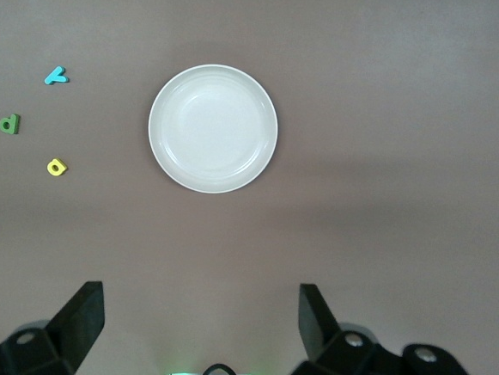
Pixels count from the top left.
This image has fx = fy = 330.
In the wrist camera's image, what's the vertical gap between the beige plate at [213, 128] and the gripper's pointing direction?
Up by 82 mm
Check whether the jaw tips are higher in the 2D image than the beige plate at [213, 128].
No
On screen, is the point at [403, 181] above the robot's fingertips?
Yes
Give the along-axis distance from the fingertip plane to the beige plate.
378 mm
